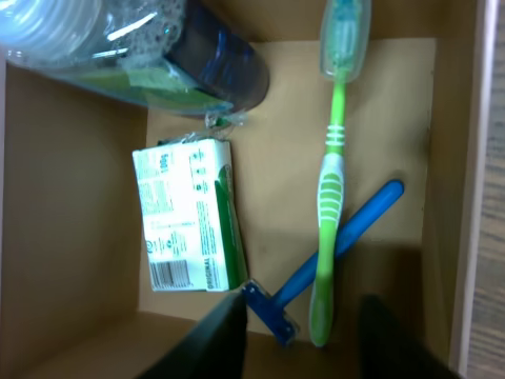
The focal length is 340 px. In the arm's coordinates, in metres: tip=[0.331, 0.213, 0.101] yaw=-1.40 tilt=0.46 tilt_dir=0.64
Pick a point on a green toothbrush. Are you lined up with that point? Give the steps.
Green toothbrush: pixel (344, 36)
Spot straight below the gripper: (331, 252)
Offset right in the image: about 0.009 m
Offset up in the image: about 0.093 m
Image right, in the arm's axes = (cos(yaw), sin(yaw)) = (cos(-1.40), sin(-1.40)) = (0.170, -0.985)
Image up, in the arm's axes = (-sin(yaw), cos(yaw)) = (0.985, 0.170)
Move = offset right * image right + offset up * image up = 0.009 * (0.170, -0.985) + 0.093 * (0.985, 0.170) = (0.093, 0.007) m
Goal = tip + move = (0.331, 0.213) + (0.093, 0.007) = (0.424, 0.220) m
Distance to move = sqrt(0.093^2 + 0.007^2) = 0.093 m
Lined up (within 0.02 m)? 0.093 >= 0.02, so no
